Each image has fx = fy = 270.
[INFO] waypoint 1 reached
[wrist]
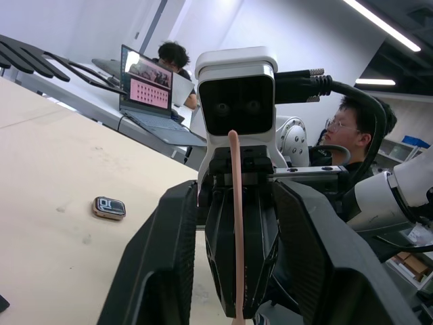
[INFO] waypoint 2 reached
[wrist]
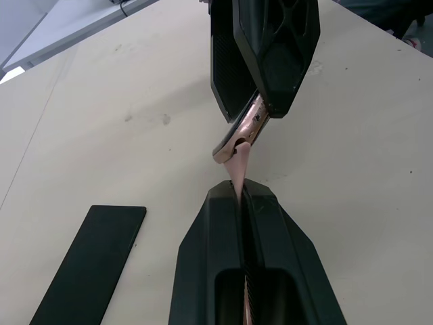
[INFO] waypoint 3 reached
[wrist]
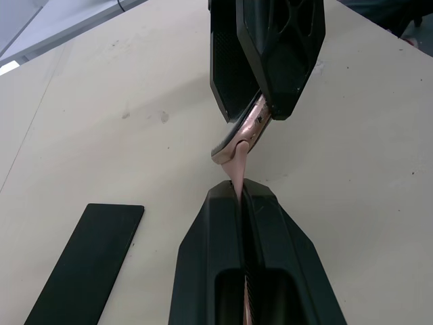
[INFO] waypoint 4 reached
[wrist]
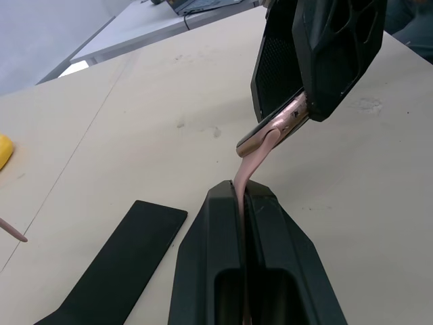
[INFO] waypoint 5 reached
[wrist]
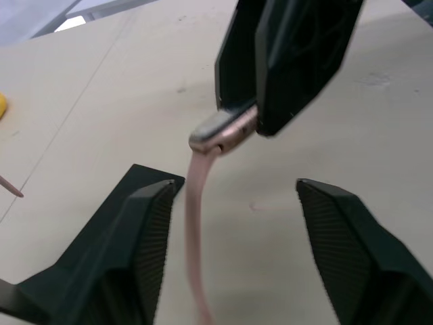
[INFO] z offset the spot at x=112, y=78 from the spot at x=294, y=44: 29 centimetres
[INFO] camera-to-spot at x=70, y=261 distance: 18 centimetres
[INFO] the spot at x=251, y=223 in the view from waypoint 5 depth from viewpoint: 15 centimetres
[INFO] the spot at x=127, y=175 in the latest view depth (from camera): 22 centimetres
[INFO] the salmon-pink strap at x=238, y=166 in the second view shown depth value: 9 centimetres
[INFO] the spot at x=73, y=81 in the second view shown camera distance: 43 centimetres
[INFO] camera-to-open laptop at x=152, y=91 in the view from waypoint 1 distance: 106 centimetres
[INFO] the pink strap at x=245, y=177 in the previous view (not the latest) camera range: 8 centimetres
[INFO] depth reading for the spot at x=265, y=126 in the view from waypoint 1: 16 centimetres
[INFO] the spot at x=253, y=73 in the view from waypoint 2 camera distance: 8 centimetres
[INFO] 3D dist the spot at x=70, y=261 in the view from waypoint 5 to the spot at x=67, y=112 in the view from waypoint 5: 23 centimetres
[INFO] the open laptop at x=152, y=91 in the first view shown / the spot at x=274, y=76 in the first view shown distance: 98 centimetres
